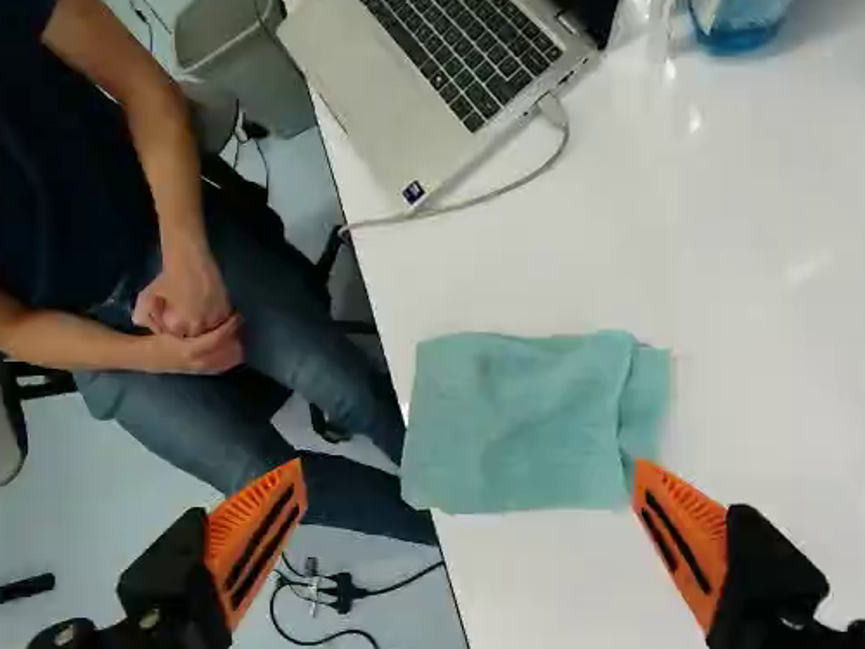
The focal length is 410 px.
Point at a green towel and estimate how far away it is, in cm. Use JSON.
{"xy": [525, 428], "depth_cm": 29.6}
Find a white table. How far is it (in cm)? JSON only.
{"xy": [827, 293], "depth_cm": 28.6}
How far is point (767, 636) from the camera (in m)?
0.098
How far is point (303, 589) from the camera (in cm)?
126.5
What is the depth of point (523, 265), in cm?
35.8
